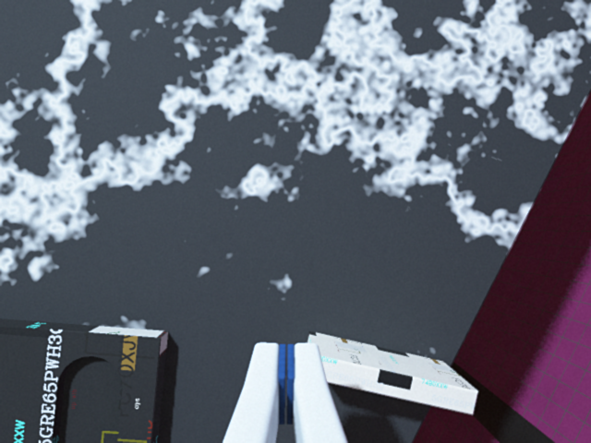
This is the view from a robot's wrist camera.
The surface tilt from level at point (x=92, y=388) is 0°.
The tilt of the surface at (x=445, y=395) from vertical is 90°.
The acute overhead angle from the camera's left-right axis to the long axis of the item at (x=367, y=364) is 13°.
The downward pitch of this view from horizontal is 88°.
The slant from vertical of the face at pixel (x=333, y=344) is 0°.
